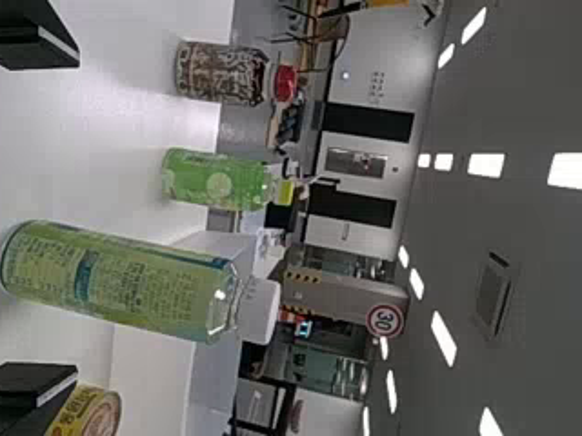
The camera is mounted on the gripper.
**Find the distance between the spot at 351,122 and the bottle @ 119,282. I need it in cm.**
I get 916.2 cm.

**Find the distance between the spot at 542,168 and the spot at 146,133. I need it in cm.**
I get 414.2 cm.

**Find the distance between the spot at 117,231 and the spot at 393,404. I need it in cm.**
I get 765.4 cm.

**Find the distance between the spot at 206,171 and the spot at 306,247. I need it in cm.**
I get 931.5 cm.

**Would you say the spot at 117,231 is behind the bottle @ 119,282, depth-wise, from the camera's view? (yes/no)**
Yes

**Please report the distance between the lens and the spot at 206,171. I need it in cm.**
Roughly 44.2 cm from the viewpoint.

